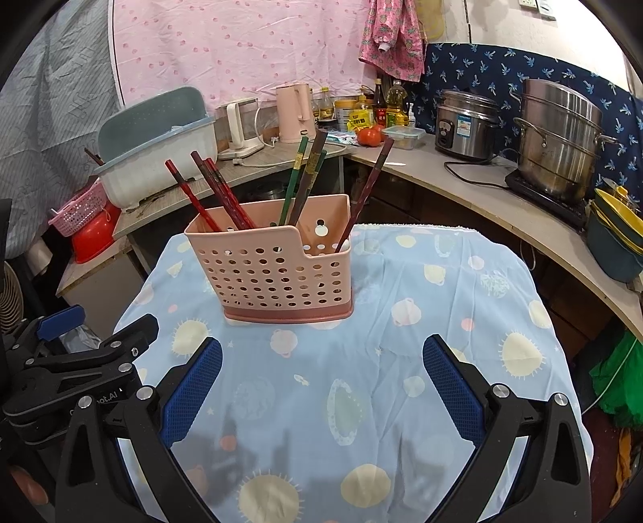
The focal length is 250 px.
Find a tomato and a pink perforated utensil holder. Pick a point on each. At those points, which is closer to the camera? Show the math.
Tomato: pixel (369, 136), depth: about 83.4 cm
Pink perforated utensil holder: pixel (266, 274), depth: about 27.4 cm
Compare the depths: 27.4 < 83.4
Closer to the camera: pink perforated utensil holder
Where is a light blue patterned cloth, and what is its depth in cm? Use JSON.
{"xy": [318, 422], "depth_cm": 22.3}
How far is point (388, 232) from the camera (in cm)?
44.3
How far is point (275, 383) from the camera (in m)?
0.260
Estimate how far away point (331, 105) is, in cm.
97.6
